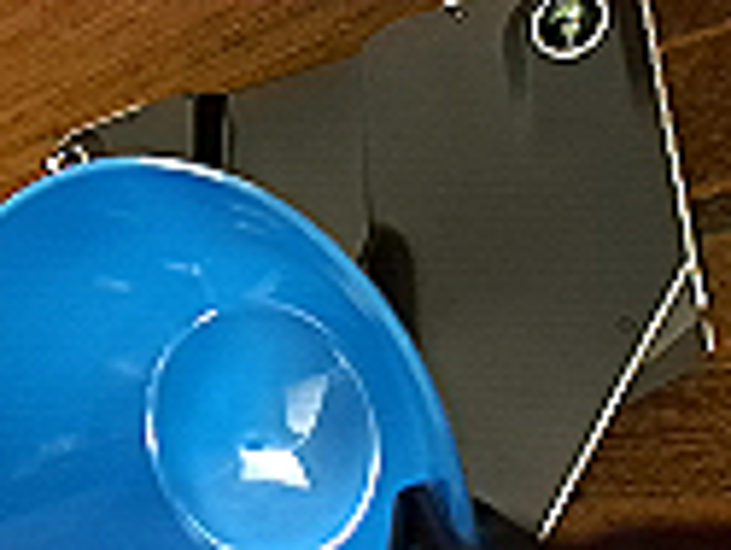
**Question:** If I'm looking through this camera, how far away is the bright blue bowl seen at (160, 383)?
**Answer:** 0.187 m

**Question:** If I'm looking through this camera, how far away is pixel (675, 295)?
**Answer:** 0.359 m

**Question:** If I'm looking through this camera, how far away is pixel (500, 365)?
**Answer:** 0.398 m

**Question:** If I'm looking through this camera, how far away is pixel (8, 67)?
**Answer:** 0.953 m

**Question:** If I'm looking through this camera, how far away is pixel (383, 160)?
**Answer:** 0.461 m

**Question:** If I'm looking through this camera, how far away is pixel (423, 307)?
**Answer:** 0.427 m

